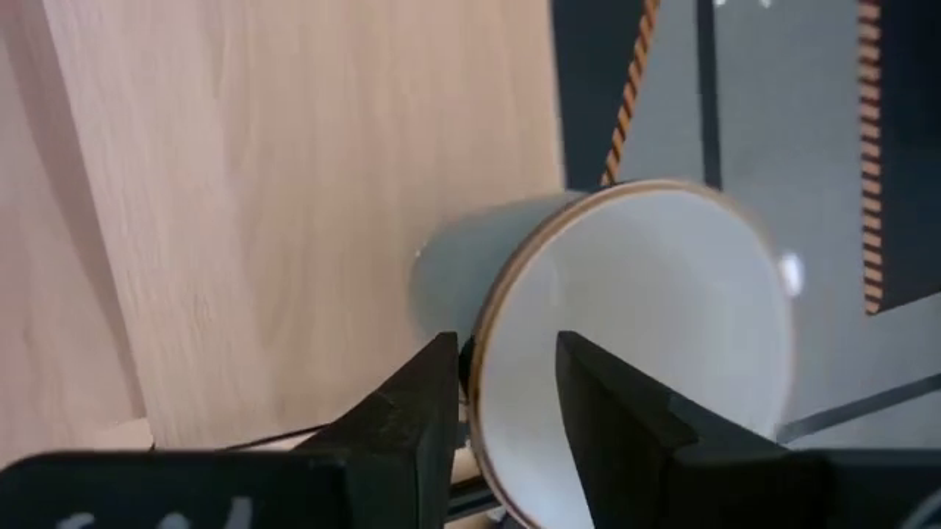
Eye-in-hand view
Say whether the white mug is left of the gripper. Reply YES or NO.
NO
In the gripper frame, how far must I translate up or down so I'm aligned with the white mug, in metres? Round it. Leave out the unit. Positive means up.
0.01
